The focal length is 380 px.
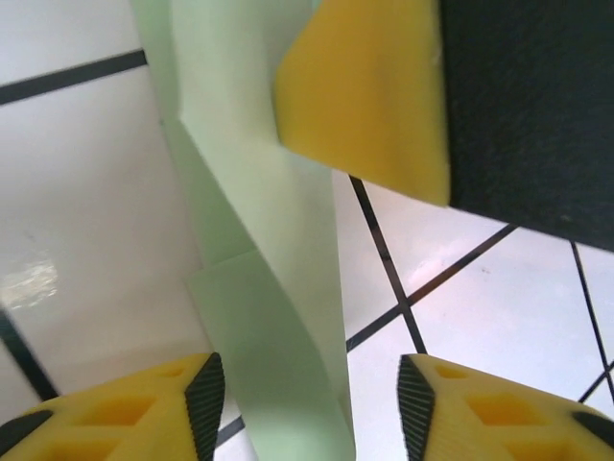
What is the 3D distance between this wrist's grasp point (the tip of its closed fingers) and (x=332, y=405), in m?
0.035

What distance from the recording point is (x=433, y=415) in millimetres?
70

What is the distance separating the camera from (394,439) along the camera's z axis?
134mm

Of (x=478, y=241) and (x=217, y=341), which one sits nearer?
(x=217, y=341)

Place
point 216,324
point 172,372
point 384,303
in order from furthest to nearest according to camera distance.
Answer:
point 384,303 → point 216,324 → point 172,372

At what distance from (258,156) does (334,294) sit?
0.049 m

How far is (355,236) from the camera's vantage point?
0.406 feet

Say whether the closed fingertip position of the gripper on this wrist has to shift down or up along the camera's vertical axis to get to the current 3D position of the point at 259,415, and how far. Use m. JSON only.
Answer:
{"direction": "down", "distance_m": 0.019}

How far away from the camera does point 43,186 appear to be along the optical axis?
86 mm

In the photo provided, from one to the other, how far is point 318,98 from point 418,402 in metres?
0.064

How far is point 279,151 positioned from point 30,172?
0.199 feet

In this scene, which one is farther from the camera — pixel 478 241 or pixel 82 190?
pixel 478 241

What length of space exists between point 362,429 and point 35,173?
0.397 feet

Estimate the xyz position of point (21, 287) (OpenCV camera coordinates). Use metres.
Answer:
(-0.064, 0.012, 0.085)

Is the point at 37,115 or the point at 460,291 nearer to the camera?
the point at 37,115

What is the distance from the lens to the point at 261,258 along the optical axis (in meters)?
0.110

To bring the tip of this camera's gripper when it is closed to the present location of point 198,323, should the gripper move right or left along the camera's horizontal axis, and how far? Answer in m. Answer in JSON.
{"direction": "left", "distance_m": 0.030}

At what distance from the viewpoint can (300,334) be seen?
11.5 cm

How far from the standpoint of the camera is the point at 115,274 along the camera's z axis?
0.307 feet

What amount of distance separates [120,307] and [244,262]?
33 millimetres

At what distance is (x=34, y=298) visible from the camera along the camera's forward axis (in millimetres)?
86

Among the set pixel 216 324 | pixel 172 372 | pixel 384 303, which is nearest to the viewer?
pixel 172 372

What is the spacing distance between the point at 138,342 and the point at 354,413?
7.4 centimetres

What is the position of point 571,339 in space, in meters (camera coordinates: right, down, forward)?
(0.127, 0.051, 0.179)

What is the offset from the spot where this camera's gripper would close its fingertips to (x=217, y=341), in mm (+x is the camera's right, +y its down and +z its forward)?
(-26, -4, 11)

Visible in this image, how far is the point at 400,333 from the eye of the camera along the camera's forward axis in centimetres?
13.3

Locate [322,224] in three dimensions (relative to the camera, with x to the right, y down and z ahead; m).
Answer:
(0.005, -0.003, 0.118)
